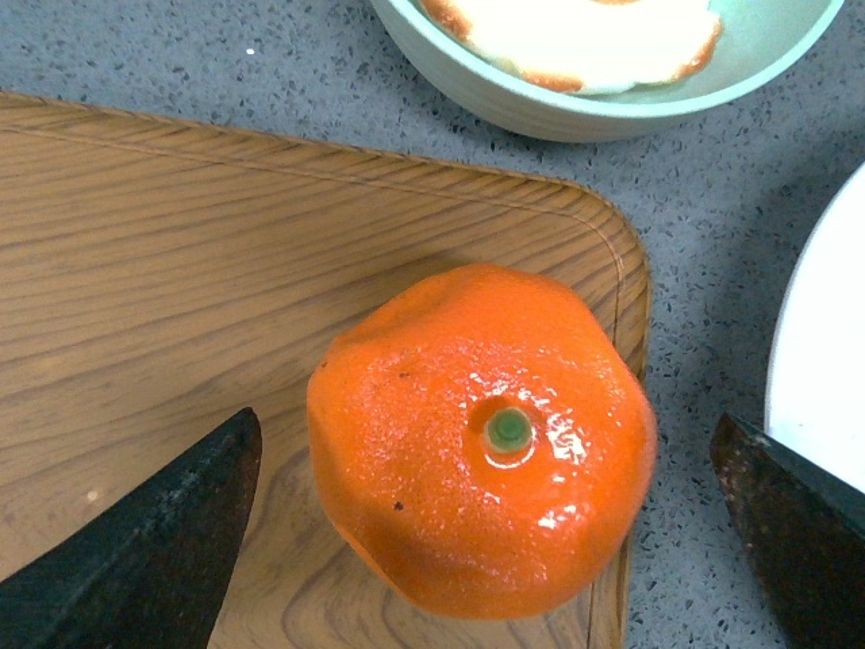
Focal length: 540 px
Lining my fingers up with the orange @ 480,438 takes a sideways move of 2 mm left.
